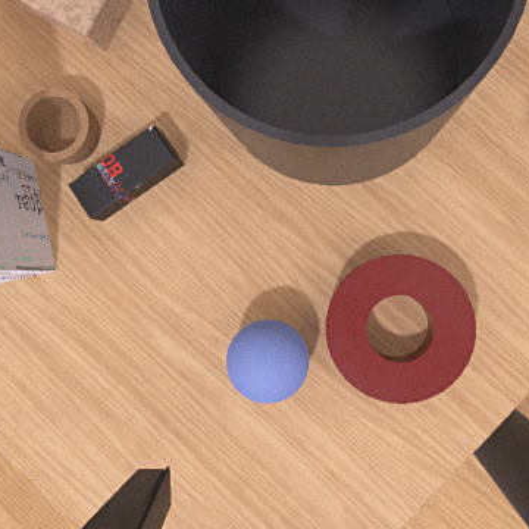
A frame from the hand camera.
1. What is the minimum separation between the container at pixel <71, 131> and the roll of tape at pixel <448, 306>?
145mm
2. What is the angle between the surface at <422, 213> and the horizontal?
0 degrees
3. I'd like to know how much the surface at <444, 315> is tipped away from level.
0 degrees
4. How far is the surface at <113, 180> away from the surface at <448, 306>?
174mm
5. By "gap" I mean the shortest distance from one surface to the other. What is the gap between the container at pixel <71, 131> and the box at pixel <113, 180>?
11mm
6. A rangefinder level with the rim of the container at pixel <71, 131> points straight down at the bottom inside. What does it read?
15mm
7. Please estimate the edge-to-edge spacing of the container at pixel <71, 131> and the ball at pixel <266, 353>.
121mm
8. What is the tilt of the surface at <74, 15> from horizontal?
1 degree
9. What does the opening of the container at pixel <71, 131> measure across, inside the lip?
28mm
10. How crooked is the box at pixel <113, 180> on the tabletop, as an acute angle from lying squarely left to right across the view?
34 degrees
